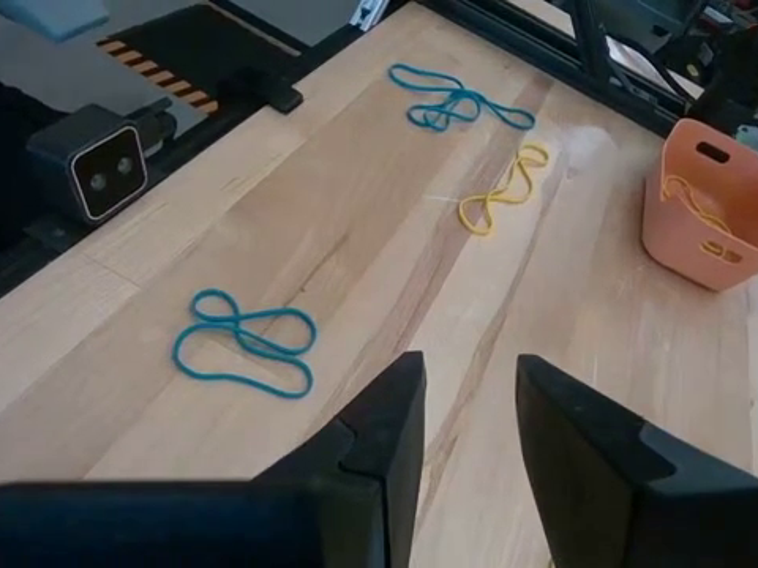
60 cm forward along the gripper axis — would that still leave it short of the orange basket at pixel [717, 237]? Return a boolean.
false
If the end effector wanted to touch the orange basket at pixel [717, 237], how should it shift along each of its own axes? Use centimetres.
The gripper should go 20.8 cm to the right, 4.1 cm down and 27.3 cm forward.
